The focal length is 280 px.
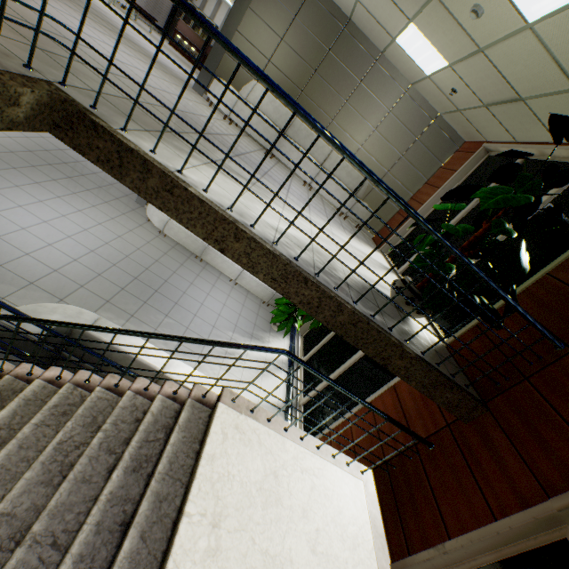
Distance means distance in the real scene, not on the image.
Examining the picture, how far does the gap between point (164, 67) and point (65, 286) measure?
220 inches

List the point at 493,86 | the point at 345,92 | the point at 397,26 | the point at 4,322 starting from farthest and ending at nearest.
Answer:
1. the point at 345,92
2. the point at 397,26
3. the point at 493,86
4. the point at 4,322

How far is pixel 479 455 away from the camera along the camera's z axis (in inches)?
117

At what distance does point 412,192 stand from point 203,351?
6.86 m

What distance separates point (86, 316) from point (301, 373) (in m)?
5.13

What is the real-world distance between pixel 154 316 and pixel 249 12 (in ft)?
23.1

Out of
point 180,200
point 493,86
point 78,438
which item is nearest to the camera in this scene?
point 180,200

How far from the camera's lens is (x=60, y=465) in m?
2.50

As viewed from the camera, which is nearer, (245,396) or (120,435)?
(120,435)

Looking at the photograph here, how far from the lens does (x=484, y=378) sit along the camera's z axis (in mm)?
3389

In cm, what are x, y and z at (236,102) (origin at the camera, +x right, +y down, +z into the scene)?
(-110, -412, 645)

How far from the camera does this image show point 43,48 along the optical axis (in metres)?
2.46

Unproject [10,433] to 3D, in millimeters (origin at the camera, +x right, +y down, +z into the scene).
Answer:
(-2610, 1417, 2707)

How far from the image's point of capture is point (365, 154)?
24.8 ft

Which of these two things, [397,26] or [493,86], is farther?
[397,26]

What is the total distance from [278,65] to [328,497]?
27.7ft

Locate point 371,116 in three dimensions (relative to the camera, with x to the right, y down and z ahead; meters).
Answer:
(2.18, -4.22, 7.16)

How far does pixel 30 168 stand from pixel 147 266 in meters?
3.49

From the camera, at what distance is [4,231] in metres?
5.02

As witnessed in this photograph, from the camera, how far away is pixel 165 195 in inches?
90.1

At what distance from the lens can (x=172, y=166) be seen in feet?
7.80

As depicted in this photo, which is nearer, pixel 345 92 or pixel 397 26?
pixel 397 26

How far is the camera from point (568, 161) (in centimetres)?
445
